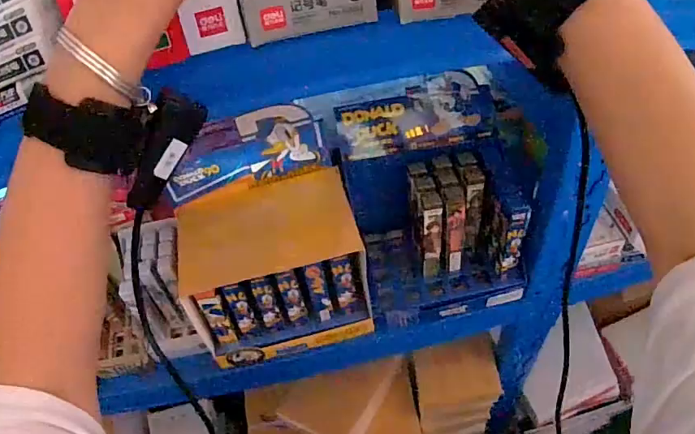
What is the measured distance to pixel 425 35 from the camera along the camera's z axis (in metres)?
0.35

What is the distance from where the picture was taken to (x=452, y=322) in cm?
66.2

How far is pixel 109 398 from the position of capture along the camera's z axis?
0.65 meters

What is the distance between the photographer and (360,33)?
0.34m

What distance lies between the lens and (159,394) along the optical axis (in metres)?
0.66

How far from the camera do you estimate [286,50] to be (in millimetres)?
339

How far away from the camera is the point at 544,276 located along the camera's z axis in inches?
26.58

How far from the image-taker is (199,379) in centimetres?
65.1
